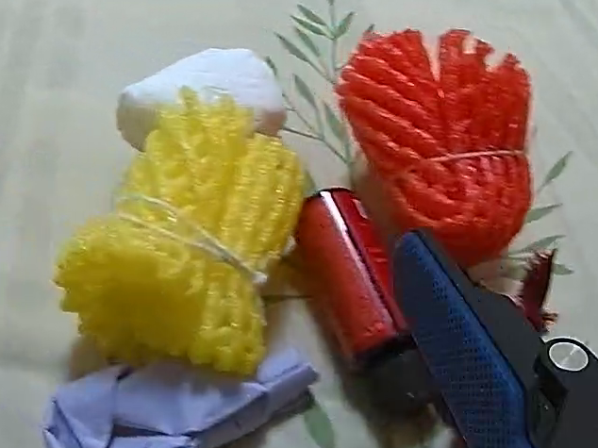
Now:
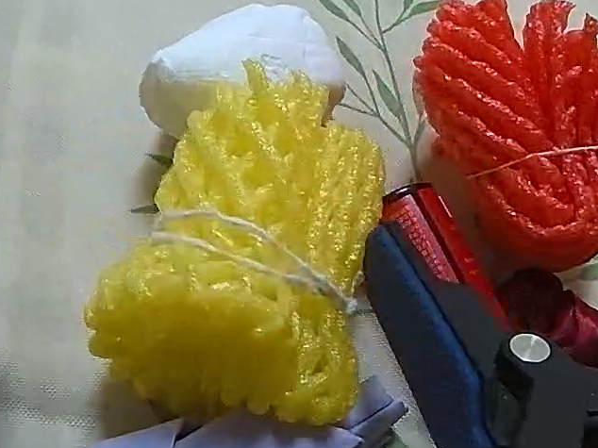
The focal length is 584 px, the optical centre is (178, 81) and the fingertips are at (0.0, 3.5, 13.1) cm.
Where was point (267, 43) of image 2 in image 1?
[213, 77]
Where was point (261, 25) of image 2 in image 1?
[212, 64]
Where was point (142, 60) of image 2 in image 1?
[117, 94]
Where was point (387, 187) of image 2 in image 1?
[311, 189]
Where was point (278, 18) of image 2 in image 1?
[228, 58]
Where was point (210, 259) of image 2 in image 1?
[133, 228]
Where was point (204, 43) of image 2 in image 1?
[165, 79]
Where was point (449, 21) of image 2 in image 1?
[362, 53]
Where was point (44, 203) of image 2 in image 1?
[39, 210]
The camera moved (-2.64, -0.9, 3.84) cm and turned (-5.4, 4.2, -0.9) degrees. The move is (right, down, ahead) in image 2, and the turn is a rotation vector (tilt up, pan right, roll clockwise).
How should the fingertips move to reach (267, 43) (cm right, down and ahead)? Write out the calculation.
In image 1: (213, 77)
Lens distortion: small
With the camera's turn undone = (213, 77) rotated by (5.4, -4.2, 0.9) degrees = (171, 22)
Shift in x = 171 - 267 = -96 px
Pixels from centre = 171 - 178 = -7 px
Depth = (focal length * move right - pixels from centre * move ahead) / shift = (584 * (-2.64) - (-7) * 3.84) / (-96) = (-1541.76 - (-26.88)) / (-96) = -1514.88 / (-96) = 15.8 cm
Right of the camera = (x - centre x) * depth / focal length = (267 - 178) * 15.8 / 584 = 2.4 cm
Down from the camera = (y - centre y) * depth / focal length = (43 - 81) * 15.8 / 584 = -1.0 cm
From the fingertips = (right, down, depth) - fingertips = (2.4, -1.0, 15.8) - (0.0, 3.5, 13.1) = (2.4, -4.5, 2.7) cm
Between the fingers? no
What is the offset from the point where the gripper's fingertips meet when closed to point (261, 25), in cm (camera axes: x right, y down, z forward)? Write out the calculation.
In image 1: (212, 64)
Lens distortion: small
With the camera's turn undone = (212, 64) rotated by (5.4, -4.2, 0.9) degrees = (170, 9)
Shift in x = 170 - 261 = -91 px
Pixels from centre = 170 - 178 = -8 px
Depth = (focal length * move right - pixels from centre * move ahead) / shift = (584 * (-2.64) - (-8) * 3.84) / (-91) = (-1541.76 - (-30.72)) / (-91) = -1511.04 / (-91) = 16.6 cm
Right of the camera = (x - centre x) * depth / focal length = (261 - 178) * 16.6 / 584 = 2.4 cm
Down from the camera = (y - centre y) * depth / focal length = (25 - 81) * 16.6 / 584 = -1.6 cm
From the fingertips = (right, down, depth) - fingertips = (2.4, -1.6, 16.6) - (0.0, 3.5, 13.1) = (2.4, -5.1, 3.5) cm
Between the fingers? no
